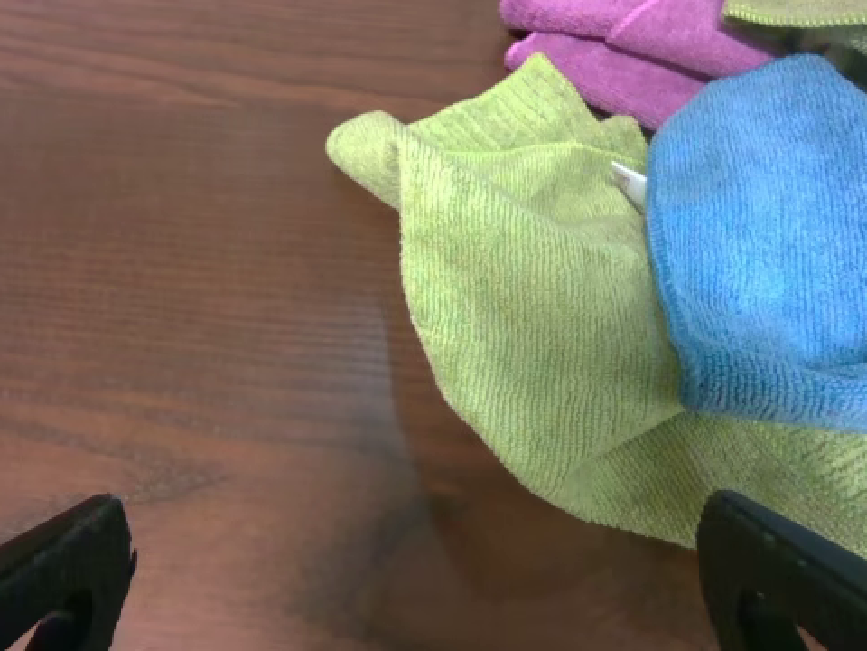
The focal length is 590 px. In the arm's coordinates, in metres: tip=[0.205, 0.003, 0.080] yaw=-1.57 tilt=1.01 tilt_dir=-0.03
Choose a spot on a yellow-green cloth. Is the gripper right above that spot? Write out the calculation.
Yellow-green cloth: at (531, 299)
Where the gripper would land: (388, 613)
Error right in the picture ≈ 0.038 m
Error up in the picture ≈ 0.076 m
Picture right, in the arm's axes = (cos(yaw), sin(yaw)) = (cos(-1.57), sin(-1.57)) = (0.001, -1.000)
Picture up, in the arm's axes = (-sin(yaw), cos(yaw)) = (1.000, 0.001)
Move = error right × picture right + error up × picture up = 0.038 × (0.001, -1.000) + 0.076 × (1.000, 0.001) = (0.076, -0.038) m
Goal = tip + move = (0.205, 0.003) + (0.076, -0.038) = (0.281, -0.035) m
Length of the move = √(0.076² + (-0.038)²) = 0.085 m
Lined up (within 0.02 m)? 0.085 ≥ 0.02, so no
